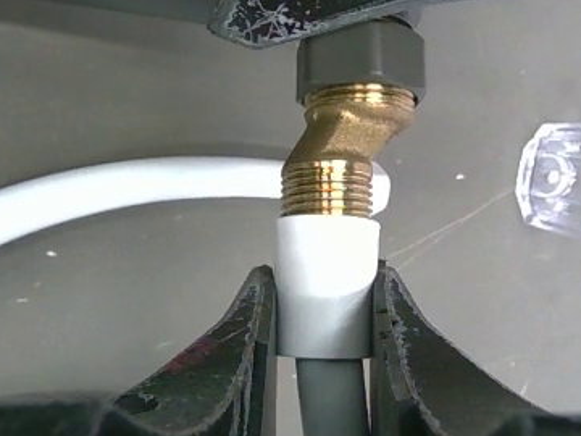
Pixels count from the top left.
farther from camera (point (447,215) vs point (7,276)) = point (447,215)
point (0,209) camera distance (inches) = 6.9
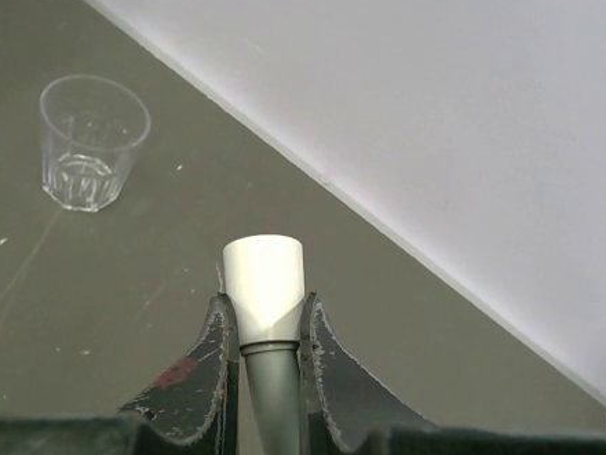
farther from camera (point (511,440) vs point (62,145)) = point (62,145)
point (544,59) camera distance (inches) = 19.7
